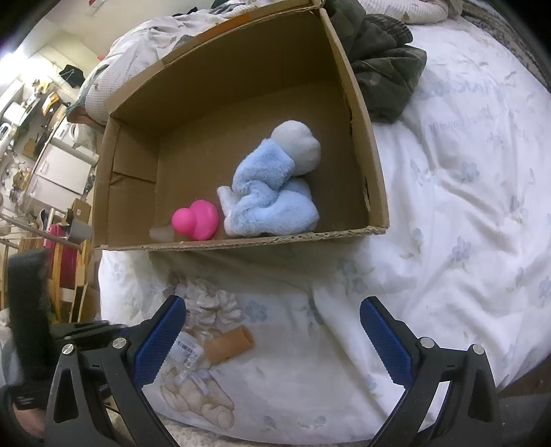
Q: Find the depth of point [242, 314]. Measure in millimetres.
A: It's roughly 193 millimetres from the lens.
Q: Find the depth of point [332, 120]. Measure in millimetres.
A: It's roughly 186 millimetres from the lens.
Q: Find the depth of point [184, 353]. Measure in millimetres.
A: It's roughly 193 millimetres from the lens.
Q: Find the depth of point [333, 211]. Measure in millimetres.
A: It's roughly 182 millimetres from the lens.
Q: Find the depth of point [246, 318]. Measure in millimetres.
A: It's roughly 191 millimetres from the lens.
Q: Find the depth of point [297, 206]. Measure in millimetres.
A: It's roughly 146 millimetres from the lens.
